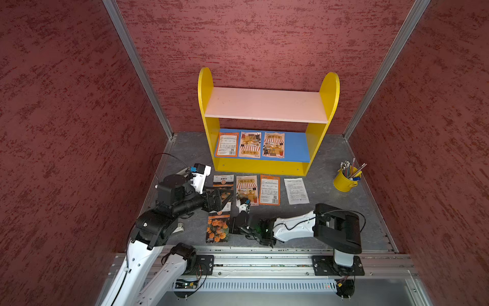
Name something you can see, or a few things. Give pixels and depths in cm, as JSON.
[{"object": "yellow pen holder cup", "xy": [344, 184], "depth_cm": 91.1}]
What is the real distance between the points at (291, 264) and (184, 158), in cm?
78.8
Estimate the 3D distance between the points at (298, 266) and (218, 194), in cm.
50.5
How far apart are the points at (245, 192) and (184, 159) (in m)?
0.432
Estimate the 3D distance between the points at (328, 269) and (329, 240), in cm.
41.2
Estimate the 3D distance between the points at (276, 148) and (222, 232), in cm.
48.2
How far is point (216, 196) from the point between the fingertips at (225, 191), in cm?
8.4
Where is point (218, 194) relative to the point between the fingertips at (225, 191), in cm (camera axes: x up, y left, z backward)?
1.1, 0.5, 10.0
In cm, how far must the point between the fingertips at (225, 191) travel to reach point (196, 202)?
12.6
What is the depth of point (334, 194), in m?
0.969
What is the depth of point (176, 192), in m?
0.478
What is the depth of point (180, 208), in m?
0.516
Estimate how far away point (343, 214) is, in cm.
49.8
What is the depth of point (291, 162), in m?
1.061
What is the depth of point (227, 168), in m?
1.046
